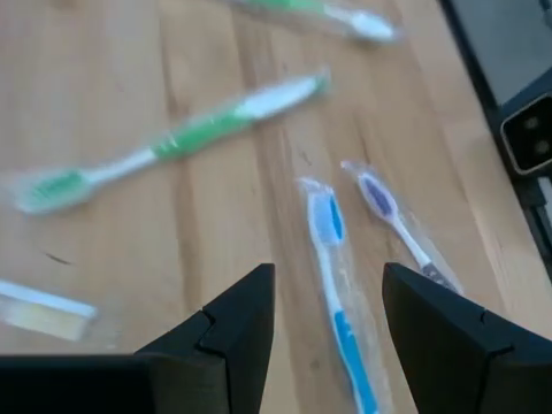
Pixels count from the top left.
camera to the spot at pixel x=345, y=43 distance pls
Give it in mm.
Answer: 270
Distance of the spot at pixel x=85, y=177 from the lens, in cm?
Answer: 19.0
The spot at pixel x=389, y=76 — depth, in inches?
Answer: 10.6
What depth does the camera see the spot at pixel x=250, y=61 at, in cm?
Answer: 24.3
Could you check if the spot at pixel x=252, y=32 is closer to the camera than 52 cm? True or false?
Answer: True
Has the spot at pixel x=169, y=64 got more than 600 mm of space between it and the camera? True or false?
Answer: False
